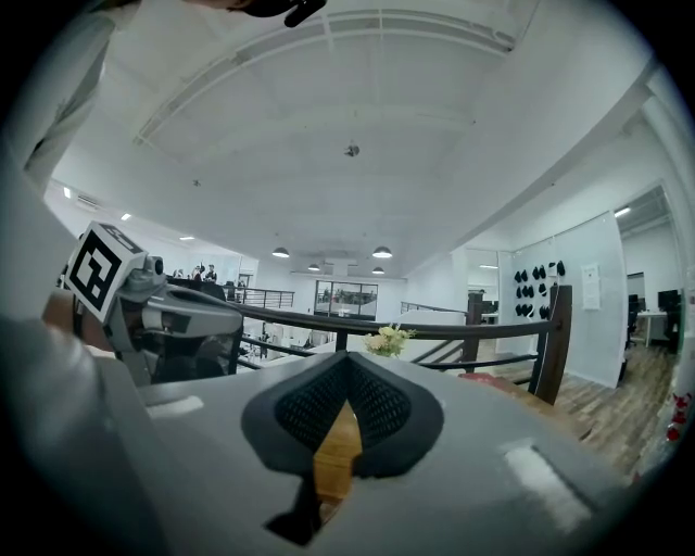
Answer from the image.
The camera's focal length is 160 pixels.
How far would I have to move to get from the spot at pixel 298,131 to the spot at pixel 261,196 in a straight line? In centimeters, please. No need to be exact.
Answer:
198 centimeters
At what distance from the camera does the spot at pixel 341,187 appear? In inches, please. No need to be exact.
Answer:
130 inches
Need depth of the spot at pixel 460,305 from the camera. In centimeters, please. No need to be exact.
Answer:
291 centimeters
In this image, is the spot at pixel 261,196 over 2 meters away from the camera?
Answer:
yes
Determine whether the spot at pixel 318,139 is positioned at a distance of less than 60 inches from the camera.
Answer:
no
